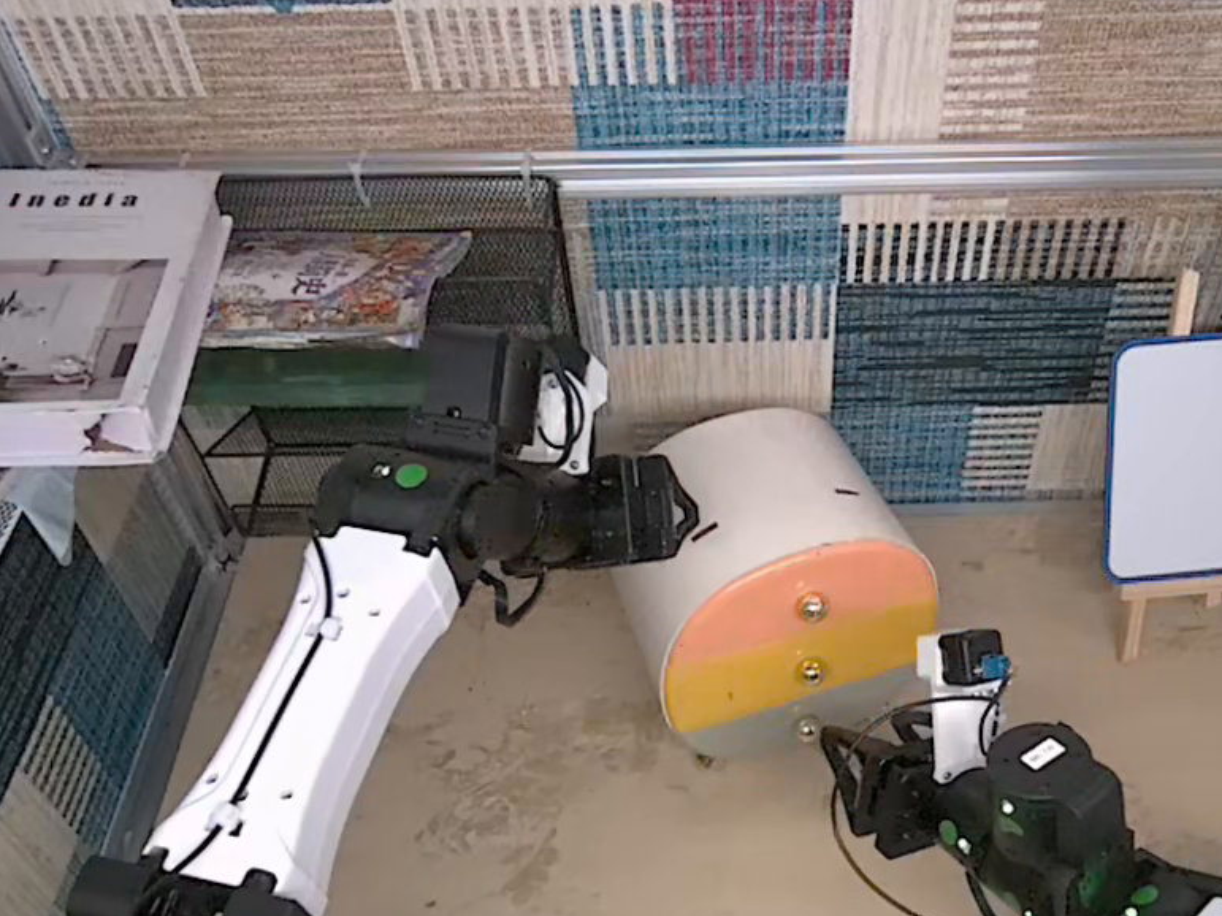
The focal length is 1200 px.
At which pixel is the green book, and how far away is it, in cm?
(273, 377), 97.3 cm
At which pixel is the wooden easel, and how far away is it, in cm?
(1138, 598), 107.8 cm
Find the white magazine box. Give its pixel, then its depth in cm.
(70, 308), 77.2 cm
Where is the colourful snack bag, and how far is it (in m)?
(273, 289), 0.857 m
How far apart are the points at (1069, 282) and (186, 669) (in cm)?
91.8
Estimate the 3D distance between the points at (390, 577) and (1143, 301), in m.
0.804
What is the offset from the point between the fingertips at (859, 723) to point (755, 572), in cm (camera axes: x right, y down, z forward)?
-7.3, -10.6, 1.7
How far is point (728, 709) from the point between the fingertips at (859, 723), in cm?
13.9
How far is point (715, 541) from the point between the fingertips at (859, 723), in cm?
17.2
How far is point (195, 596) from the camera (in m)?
1.236
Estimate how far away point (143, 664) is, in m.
1.133
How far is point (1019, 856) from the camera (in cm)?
66.1
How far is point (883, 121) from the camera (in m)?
0.952
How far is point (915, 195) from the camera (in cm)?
100.8
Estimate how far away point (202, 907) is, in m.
0.498
